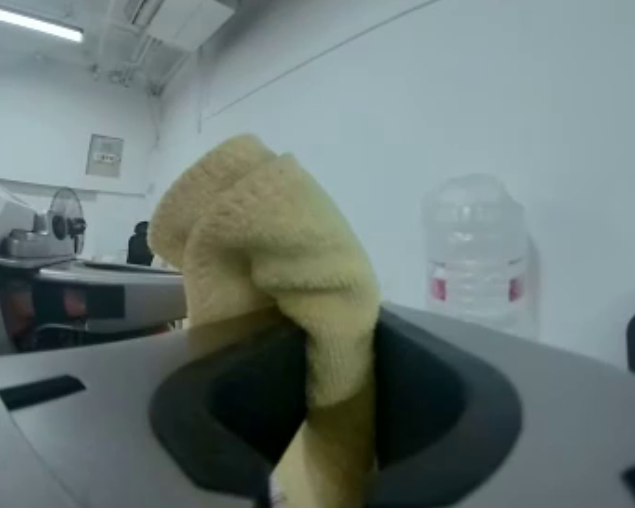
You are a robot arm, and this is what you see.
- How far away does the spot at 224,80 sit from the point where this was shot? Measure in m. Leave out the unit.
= 1.91
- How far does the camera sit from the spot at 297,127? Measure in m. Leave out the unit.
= 1.32
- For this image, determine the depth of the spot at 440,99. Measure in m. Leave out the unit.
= 0.79
